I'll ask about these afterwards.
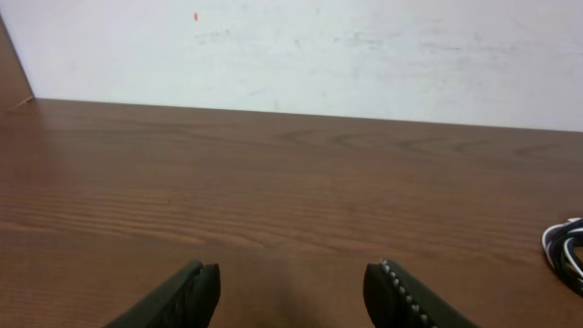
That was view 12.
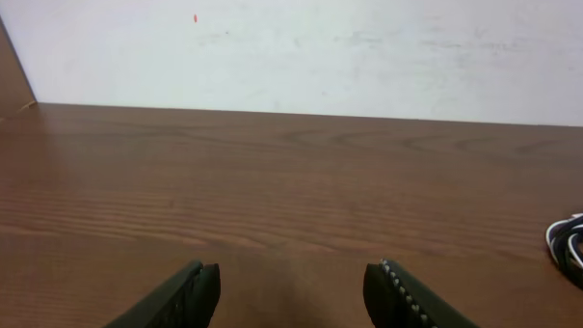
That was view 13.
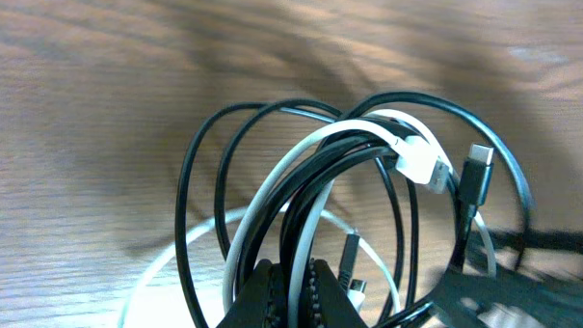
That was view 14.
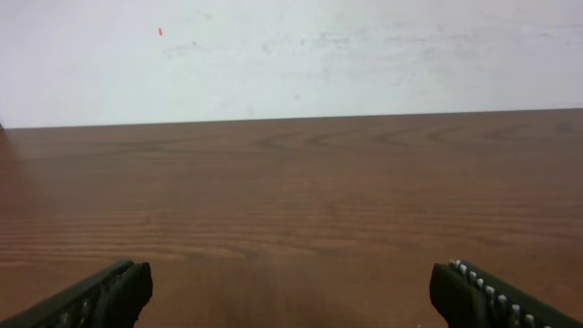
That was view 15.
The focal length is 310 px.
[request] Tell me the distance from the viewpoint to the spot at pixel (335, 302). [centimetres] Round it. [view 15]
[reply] 27 centimetres
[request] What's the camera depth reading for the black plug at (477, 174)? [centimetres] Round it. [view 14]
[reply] 12 centimetres
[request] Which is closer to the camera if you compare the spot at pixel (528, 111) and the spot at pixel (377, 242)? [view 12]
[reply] the spot at pixel (377, 242)
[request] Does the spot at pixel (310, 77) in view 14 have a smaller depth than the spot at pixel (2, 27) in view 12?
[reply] yes
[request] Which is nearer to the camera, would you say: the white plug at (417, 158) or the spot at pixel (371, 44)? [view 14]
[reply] the white plug at (417, 158)
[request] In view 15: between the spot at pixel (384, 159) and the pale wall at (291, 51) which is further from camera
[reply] the pale wall at (291, 51)
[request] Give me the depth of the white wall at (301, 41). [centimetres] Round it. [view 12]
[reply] 55 centimetres
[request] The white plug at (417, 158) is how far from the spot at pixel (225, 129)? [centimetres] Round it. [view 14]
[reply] 13 centimetres
